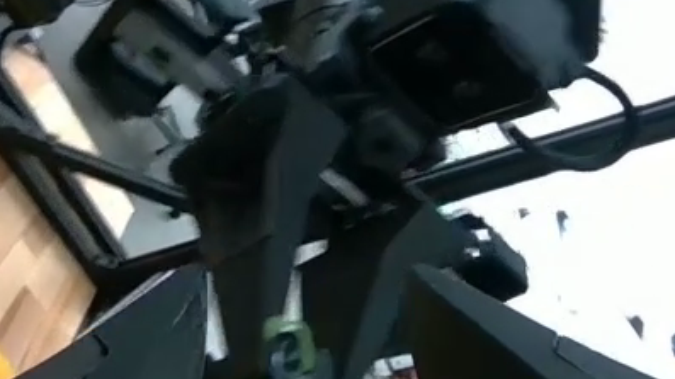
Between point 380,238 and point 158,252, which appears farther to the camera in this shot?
point 158,252

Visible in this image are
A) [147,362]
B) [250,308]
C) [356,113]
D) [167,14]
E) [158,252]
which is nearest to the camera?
[147,362]

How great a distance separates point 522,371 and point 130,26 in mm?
153

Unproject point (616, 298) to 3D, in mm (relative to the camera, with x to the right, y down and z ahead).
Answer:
(1712, 678, 3650)

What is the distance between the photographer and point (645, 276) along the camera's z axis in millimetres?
3590

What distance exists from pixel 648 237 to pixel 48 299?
3684 mm

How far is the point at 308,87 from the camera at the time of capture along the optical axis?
0.612ft

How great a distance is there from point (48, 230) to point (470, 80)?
23.05 inches

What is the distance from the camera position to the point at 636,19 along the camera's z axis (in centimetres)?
292.3

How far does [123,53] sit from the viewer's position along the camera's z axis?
0.587ft

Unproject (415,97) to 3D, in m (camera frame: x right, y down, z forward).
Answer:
(0.027, -0.032, 0.200)

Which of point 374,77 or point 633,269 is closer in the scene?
point 374,77

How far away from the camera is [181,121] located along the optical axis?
2707mm

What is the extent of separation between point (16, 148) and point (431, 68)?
546 millimetres

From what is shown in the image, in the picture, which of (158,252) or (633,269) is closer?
(158,252)

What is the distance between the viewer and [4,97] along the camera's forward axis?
57.3 centimetres

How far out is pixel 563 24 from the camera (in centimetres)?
19.3

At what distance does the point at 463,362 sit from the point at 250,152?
4.23 inches

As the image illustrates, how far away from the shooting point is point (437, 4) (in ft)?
0.558

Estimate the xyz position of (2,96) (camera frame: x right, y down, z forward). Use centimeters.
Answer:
(-37.3, -10.5, 57.0)

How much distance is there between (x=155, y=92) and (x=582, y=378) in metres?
0.165

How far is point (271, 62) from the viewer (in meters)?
0.180

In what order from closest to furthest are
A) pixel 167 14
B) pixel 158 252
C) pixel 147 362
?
1. pixel 147 362
2. pixel 167 14
3. pixel 158 252
